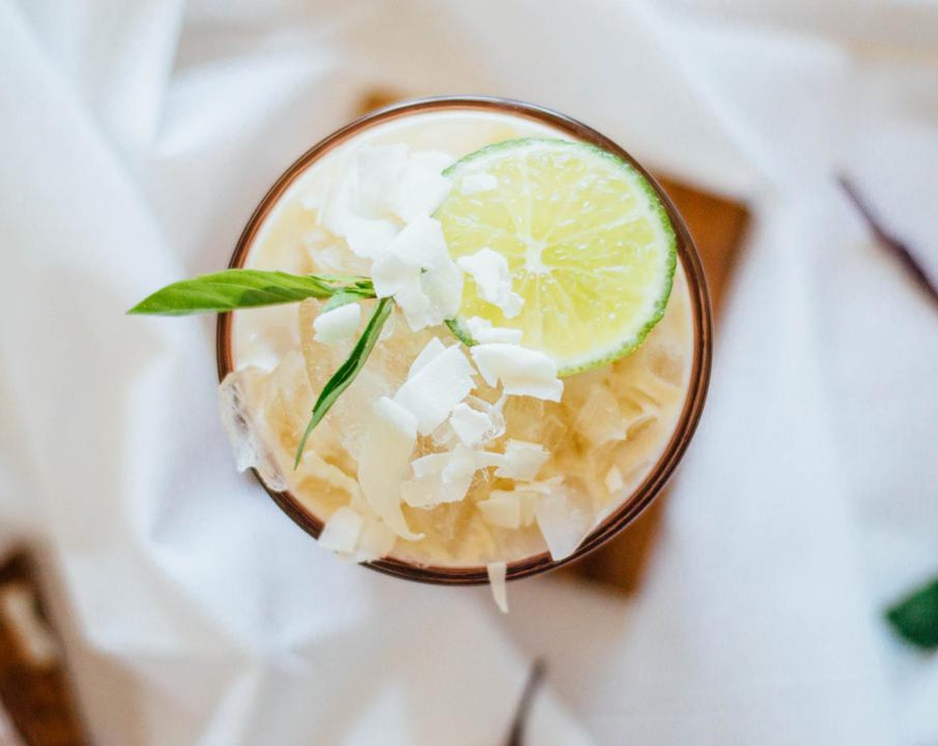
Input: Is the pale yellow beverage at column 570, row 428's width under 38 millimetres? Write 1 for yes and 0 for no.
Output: 0
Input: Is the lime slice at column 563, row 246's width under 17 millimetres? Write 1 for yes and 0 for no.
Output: 0
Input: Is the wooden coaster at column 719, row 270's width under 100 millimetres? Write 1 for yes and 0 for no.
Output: 1
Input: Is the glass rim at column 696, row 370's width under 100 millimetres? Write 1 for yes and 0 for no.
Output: 1
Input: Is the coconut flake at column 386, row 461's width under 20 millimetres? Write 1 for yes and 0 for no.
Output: 1
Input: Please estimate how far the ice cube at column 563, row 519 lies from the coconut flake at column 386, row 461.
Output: 3.3 centimetres
